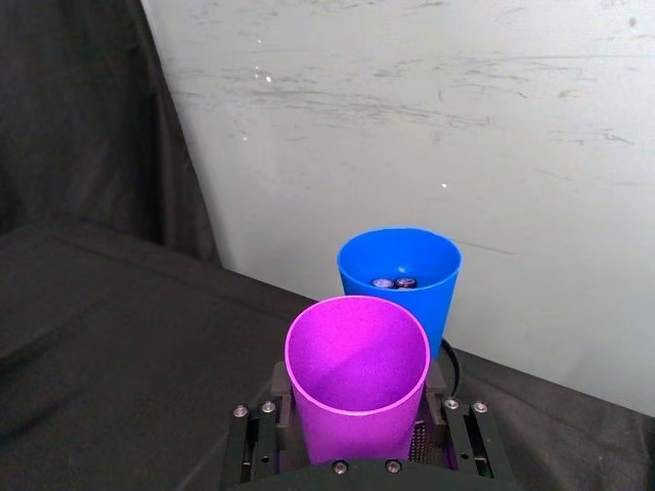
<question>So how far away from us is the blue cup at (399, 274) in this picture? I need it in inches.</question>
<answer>~10.0 in</answer>
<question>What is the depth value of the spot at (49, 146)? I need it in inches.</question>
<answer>~26.2 in</answer>
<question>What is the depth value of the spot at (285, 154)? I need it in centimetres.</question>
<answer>~74.1 cm</answer>
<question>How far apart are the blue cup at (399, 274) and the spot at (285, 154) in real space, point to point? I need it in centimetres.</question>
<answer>~53.6 cm</answer>
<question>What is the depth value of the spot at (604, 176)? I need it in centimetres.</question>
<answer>~46.3 cm</answer>
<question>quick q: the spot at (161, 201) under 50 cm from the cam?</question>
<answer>No</answer>
